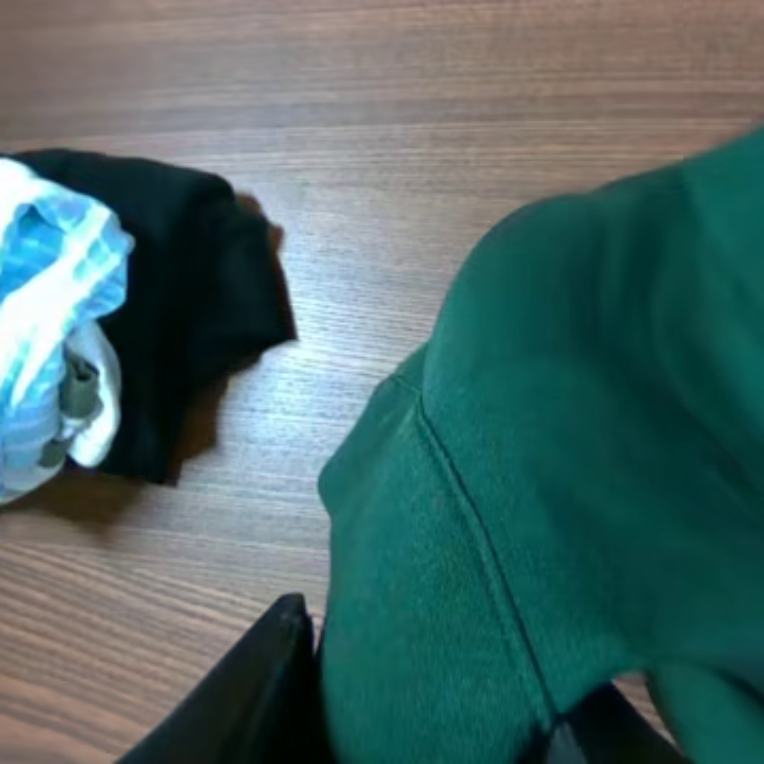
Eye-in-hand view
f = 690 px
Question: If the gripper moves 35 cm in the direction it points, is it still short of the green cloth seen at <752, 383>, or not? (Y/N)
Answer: N

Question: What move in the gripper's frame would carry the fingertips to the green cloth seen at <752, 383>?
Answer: Right by 15.3 cm / down by 6.3 cm / forward by 20.7 cm

